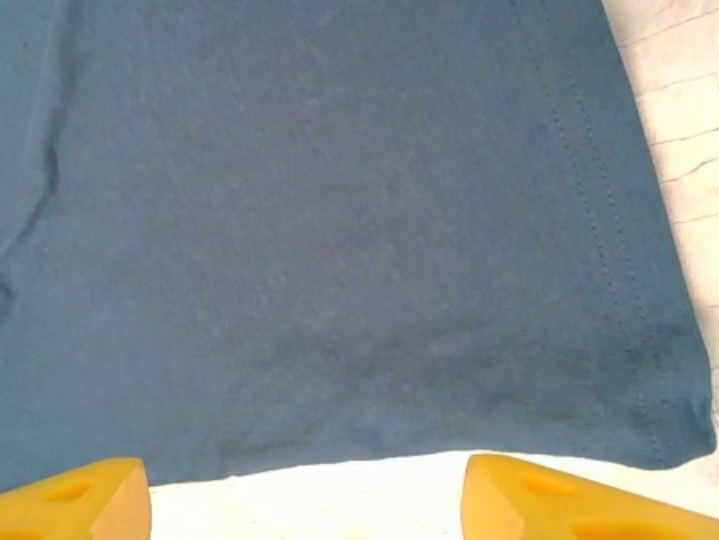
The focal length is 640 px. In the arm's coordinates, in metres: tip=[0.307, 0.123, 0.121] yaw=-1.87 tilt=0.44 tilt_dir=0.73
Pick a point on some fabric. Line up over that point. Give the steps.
Fabric: pixel (215, 167)
Going straight down, the gripper lands at: (439, 284)
Gap right in the picture ≈ -0.075 m
Gap up in the picture ≈ 0.033 m
Picture right, in the arm's axes = (cos(yaw), sin(yaw)) = (cos(-1.87), sin(-1.87)) = (-0.295, -0.956)
Picture up, in the arm's axes = (-sin(yaw), cos(yaw)) = (0.956, -0.295)
Move = gap right × picture right + gap up × picture up = -0.075 × (-0.295, -0.956) + 0.033 × (0.956, -0.295) = (0.054, 0.062) m
Goal = tip + move = (0.307, 0.123) + (0.054, 0.062) = (0.361, 0.185) m
Distance to move = √(0.054² + 0.062²) = 0.082 m
Lined up to begin with (within 0.02 m)? 0.082 ≥ 0.02, so no
